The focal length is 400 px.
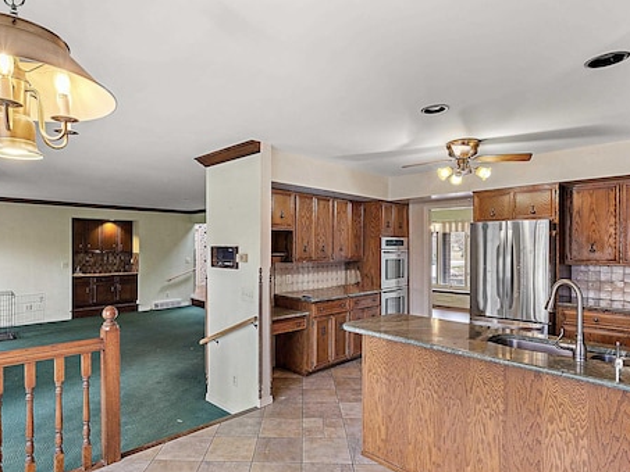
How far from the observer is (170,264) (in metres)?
10.3

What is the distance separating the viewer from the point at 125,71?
2266 mm

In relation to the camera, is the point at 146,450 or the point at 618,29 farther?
the point at 146,450

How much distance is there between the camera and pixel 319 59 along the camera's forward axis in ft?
7.16

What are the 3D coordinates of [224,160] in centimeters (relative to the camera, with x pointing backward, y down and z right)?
(-418, -78, -95)

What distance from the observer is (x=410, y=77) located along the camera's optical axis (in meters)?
2.44

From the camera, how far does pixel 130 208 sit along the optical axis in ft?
31.0

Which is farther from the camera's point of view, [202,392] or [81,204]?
[81,204]

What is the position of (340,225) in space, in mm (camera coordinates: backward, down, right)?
(-5475, -131, 324)

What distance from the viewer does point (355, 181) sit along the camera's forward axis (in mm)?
5245

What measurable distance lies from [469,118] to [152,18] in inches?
94.3

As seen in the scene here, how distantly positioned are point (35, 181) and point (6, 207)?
2564 millimetres

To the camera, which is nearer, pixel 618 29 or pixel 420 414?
pixel 618 29

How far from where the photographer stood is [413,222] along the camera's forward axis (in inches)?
249

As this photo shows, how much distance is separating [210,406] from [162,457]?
1.52 meters

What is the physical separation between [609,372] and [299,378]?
323 centimetres

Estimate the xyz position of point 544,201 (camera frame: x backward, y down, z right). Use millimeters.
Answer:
(-4550, -359, 2476)

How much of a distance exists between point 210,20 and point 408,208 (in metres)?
4.90

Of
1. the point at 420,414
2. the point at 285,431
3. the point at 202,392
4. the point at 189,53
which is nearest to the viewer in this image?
the point at 189,53

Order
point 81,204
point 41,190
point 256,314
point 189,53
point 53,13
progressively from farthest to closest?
1. point 81,204
2. point 41,190
3. point 256,314
4. point 189,53
5. point 53,13

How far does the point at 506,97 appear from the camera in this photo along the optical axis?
9.23 feet

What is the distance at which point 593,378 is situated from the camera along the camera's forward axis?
6.13 ft

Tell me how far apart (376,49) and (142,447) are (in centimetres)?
297
